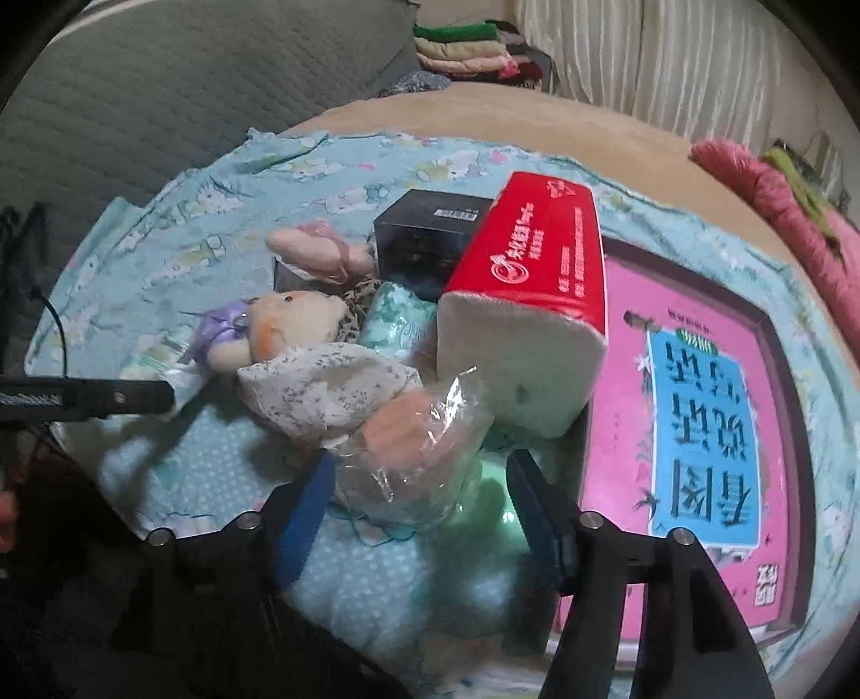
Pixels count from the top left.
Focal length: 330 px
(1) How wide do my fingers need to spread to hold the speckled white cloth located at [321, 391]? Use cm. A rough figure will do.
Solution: Approximately 4 cm.
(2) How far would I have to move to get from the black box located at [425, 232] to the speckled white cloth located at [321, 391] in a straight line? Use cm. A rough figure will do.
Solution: That's roughly 14 cm.
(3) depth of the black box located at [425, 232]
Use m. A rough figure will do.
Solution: Roughly 0.21 m.
